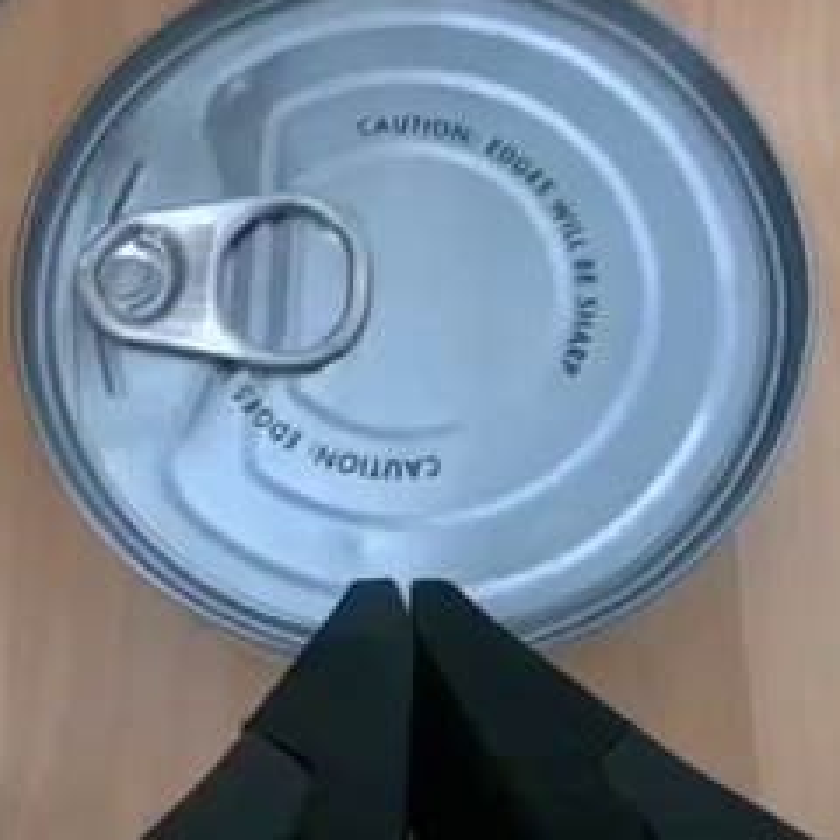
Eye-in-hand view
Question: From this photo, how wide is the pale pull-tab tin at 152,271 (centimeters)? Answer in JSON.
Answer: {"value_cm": 2.1}

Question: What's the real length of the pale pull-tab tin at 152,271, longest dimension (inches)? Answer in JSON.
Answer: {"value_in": 1.4}

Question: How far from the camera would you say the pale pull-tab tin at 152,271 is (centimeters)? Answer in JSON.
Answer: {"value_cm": 13.9}

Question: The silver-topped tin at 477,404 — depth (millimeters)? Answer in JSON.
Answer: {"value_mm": 135}

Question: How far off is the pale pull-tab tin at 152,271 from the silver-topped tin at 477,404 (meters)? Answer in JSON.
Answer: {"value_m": 0.043}

